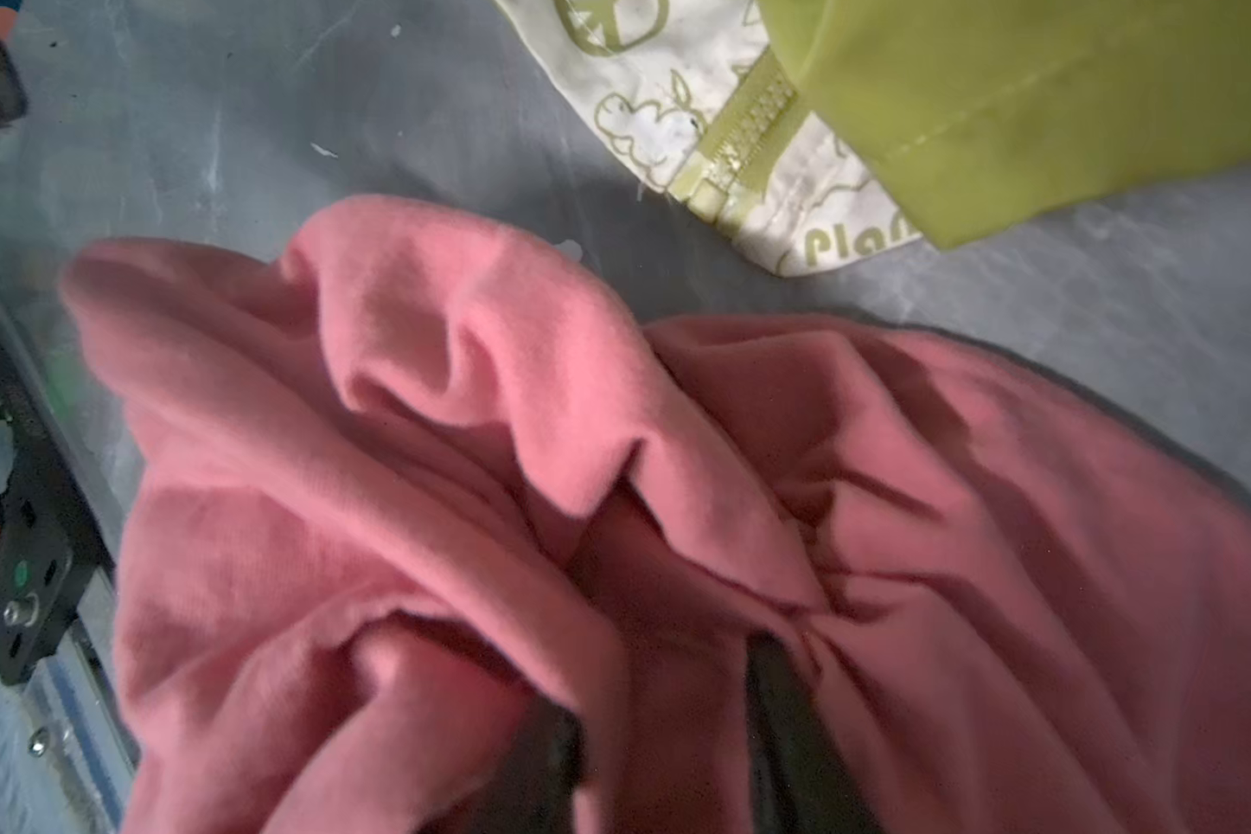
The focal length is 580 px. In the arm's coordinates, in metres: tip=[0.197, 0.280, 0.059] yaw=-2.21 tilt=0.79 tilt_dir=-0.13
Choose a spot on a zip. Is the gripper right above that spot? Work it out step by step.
Zip: at (743, 138)
Where the gripper would land: (658, 666)
Error right in the image ~ 0.008 m
Error up in the image ~ 0.100 m
Image right, in the arm's axes = (cos(yaw), sin(yaw)) = (cos(-2.21), sin(-2.21)) = (-0.597, -0.803)
Image up, in the arm's axes = (-sin(yaw), cos(yaw)) = (0.803, -0.597)
Move = error right * image right + error up * image up = 0.008 * (-0.597, -0.803) + 0.100 * (0.803, -0.597) = (0.076, -0.066) m
Goal = tip + move = (0.197, 0.280) + (0.076, -0.066) = (0.273, 0.214) m
Length of the move = sqrt(0.076**2 + (-0.066)**2) = 0.101 m
Lined up (within 0.02 m)? 0.101 >= 0.02, so no
